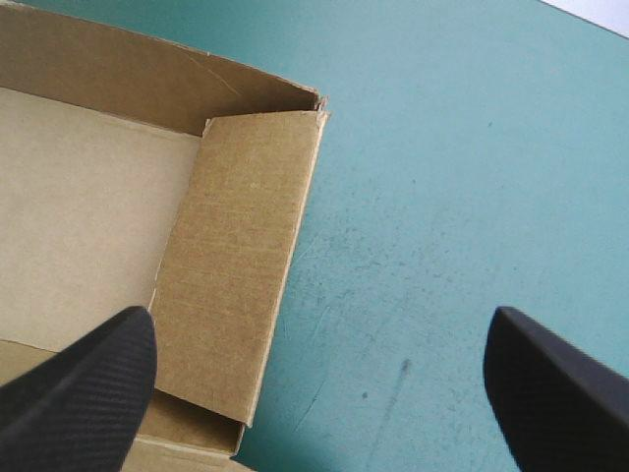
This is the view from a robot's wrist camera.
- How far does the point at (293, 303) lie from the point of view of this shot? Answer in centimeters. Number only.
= 36.6
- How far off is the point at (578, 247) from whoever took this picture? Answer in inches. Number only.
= 15.9
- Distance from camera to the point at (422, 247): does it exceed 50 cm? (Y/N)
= N
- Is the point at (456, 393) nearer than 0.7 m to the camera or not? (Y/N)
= Y
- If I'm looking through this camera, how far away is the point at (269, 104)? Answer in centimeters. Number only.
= 31.4
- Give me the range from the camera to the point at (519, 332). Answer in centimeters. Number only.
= 10.4
